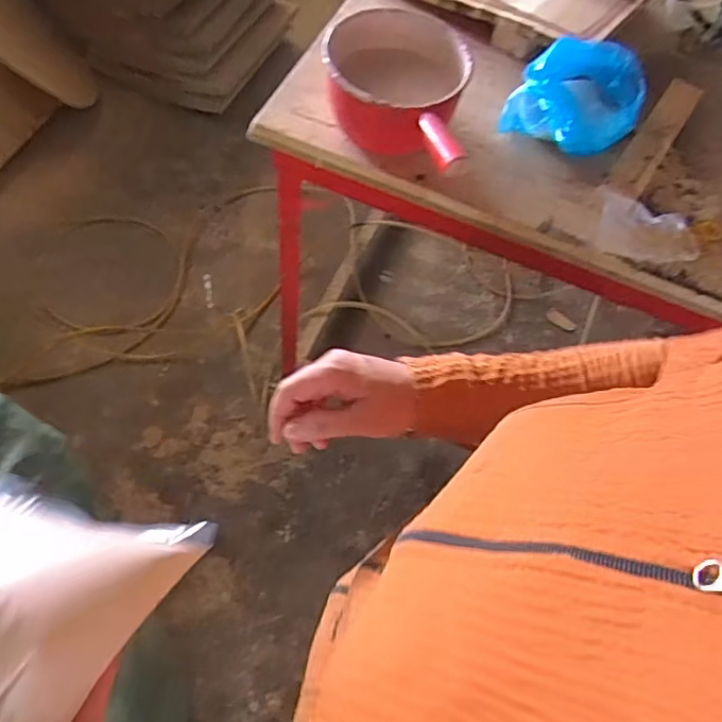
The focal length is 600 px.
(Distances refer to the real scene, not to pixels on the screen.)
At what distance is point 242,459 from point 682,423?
1298mm

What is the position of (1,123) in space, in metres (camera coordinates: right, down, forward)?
(-1.027, -0.678, 1.722)

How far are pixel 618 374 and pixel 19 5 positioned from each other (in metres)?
1.873

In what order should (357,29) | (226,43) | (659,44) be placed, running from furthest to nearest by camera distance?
(226,43), (659,44), (357,29)

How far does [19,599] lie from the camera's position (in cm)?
24.8

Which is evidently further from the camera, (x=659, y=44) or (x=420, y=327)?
(x=420, y=327)

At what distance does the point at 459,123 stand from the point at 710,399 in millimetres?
700

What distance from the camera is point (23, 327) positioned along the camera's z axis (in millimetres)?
1499

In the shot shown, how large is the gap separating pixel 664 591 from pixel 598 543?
0.112 ft

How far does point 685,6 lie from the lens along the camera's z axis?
1.026 metres

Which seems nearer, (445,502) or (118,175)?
(445,502)

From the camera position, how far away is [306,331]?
1.573 metres

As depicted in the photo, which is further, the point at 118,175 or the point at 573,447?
the point at 118,175

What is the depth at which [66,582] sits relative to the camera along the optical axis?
0.865ft

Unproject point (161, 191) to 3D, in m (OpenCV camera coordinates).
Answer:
(-0.601, -0.511, 1.820)

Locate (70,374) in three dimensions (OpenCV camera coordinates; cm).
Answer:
(-72.5, 3.3, 150.6)

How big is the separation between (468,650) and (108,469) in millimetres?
1363

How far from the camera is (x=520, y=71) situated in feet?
3.018

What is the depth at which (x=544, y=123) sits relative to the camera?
84.2 centimetres

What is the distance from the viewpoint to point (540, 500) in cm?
27.2

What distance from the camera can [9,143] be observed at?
1.760 m

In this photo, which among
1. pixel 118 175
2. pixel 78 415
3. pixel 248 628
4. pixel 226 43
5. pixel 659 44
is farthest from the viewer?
pixel 226 43

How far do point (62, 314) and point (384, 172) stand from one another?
3.580 feet
